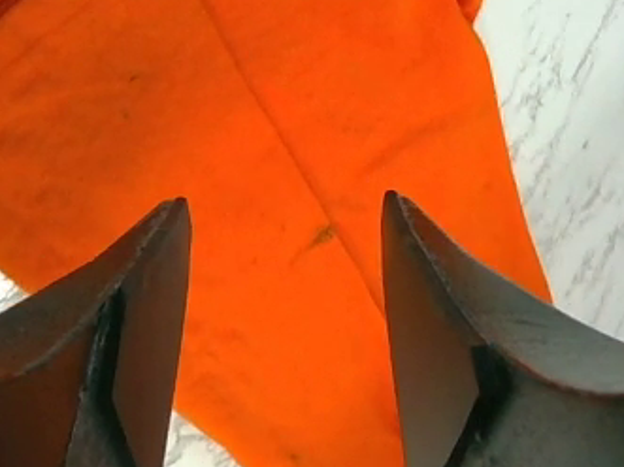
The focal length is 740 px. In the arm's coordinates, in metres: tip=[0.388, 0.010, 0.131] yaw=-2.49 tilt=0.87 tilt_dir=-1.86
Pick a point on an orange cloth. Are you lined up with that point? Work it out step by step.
Orange cloth: pixel (234, 32)
Going straight down, the gripper lands at: (26, 81)
Gap right in the image: about 0.082 m
Gap up in the image: about -0.002 m
Image right, in the arm's axes = (cos(yaw), sin(yaw)) = (cos(-2.49), sin(-2.49)) = (-0.795, -0.606)
Image up, in the arm's axes = (-sin(yaw), cos(yaw)) = (0.606, -0.795)
Move = gap right * image right + gap up * image up = 0.082 * (-0.795, -0.606) + (-0.002) * (0.606, -0.795) = (-0.066, -0.048) m
Goal = tip + move = (0.388, 0.010) + (-0.066, -0.048) = (0.322, -0.038) m
Length of the move = sqrt((-0.066)^2 + (-0.048)^2) = 0.082 m
Lined up (within 0.02 m)? 0.082 >= 0.02, so no
